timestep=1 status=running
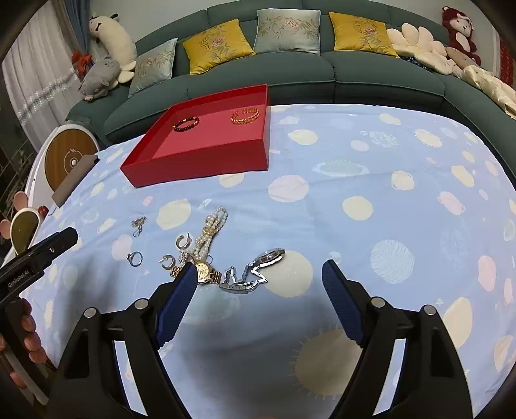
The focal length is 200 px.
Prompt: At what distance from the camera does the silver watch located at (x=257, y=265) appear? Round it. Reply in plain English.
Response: About 0.17 m.

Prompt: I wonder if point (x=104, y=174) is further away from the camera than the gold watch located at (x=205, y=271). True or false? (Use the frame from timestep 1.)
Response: true

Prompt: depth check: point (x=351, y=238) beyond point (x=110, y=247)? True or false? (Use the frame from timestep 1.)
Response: false

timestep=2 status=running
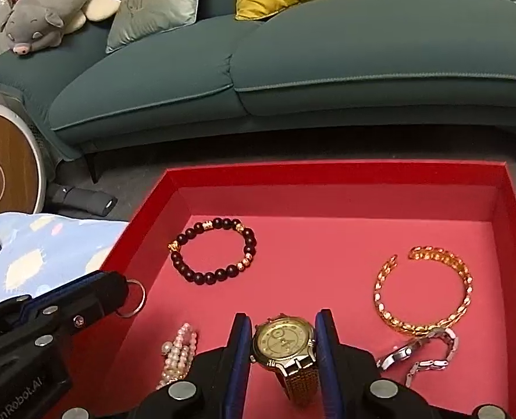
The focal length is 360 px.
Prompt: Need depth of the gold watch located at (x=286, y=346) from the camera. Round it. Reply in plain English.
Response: Close to 0.11 m.

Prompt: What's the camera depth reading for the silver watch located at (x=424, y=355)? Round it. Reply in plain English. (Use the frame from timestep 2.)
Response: Estimated at 0.16 m.

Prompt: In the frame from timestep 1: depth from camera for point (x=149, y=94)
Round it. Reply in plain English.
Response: Looks like 0.92 m.

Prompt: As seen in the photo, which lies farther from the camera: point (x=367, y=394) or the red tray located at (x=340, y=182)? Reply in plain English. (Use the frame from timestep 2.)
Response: Probably the red tray located at (x=340, y=182).

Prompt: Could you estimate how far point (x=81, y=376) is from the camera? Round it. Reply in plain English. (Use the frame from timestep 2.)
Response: Somewhere near 0.18 m.

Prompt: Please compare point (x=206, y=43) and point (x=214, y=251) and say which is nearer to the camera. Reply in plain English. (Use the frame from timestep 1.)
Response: Point (x=214, y=251) is closer.

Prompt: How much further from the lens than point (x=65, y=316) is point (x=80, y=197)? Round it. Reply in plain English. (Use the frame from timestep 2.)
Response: Roughly 1.02 m.

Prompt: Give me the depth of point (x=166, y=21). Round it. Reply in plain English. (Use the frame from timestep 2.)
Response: 1.03 m or so.

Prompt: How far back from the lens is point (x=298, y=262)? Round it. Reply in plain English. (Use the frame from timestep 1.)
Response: That's 0.17 m.

